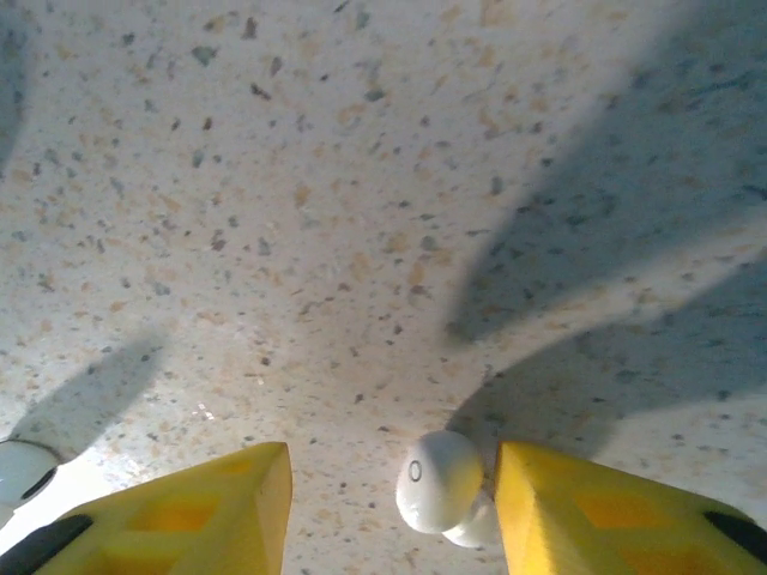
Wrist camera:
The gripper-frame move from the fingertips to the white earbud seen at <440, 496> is 0.9 centimeters right, 0.0 centimeters down and 0.7 centimeters back.
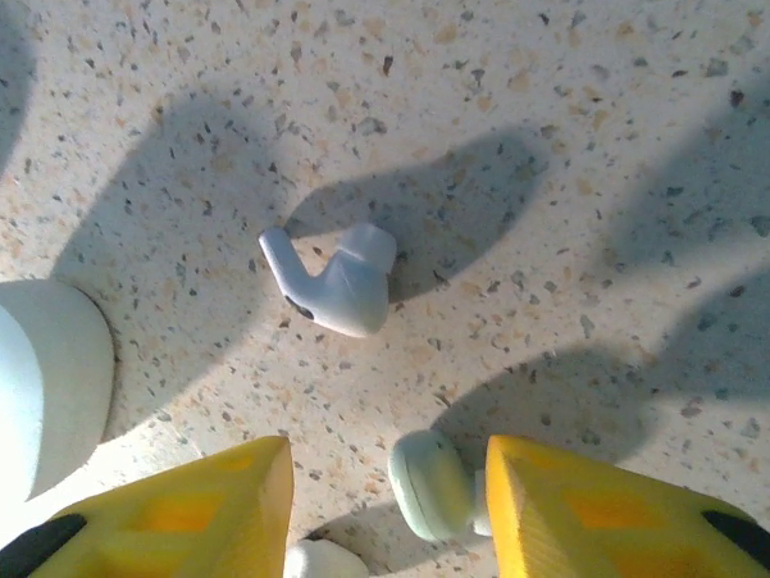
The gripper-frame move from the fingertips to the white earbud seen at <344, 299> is 0.8 centimeters left, 2.7 centimeters up and 1.4 centimeters forward.
